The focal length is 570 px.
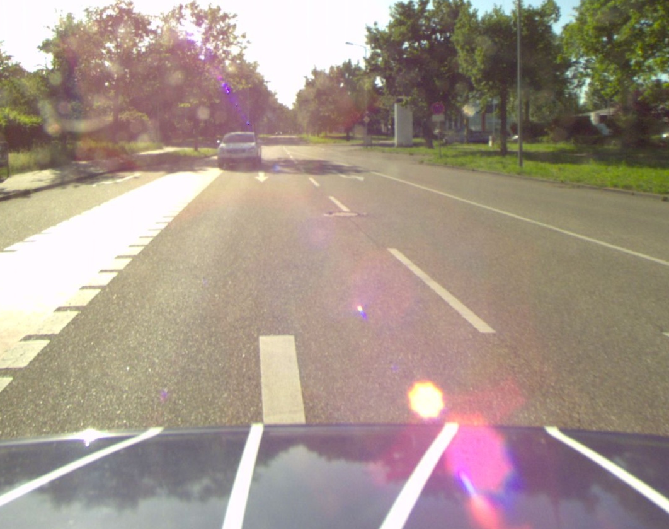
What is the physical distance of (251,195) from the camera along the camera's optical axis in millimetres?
14824

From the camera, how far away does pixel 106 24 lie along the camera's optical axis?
1583 inches

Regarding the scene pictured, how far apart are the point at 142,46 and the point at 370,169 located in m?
26.9

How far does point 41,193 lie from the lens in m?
16.0

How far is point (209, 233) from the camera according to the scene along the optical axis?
9.41 metres

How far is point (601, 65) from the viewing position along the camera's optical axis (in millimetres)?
17447

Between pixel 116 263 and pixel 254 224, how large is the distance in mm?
3297

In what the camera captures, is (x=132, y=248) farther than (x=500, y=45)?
No

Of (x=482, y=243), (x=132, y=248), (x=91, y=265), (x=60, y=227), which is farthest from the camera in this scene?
(x=60, y=227)

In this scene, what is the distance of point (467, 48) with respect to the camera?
90.0ft

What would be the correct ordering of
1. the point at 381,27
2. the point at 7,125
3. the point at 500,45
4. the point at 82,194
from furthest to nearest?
1. the point at 381,27
2. the point at 7,125
3. the point at 500,45
4. the point at 82,194

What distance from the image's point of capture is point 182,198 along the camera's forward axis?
14172mm

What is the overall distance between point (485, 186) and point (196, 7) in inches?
1086

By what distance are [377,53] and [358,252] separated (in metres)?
37.7

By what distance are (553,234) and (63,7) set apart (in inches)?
1233

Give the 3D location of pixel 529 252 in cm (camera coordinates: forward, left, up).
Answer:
(839, -258, 23)

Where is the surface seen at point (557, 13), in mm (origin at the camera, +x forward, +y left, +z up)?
(25077, -9748, 11013)

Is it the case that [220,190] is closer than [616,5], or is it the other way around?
[616,5]

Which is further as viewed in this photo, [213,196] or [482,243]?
[213,196]

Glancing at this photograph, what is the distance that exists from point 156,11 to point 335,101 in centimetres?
3180

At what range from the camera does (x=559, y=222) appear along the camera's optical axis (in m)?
11.3

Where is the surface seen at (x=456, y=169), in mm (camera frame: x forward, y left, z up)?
(25577, -5148, 4186)

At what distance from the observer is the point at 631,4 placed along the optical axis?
1357 centimetres
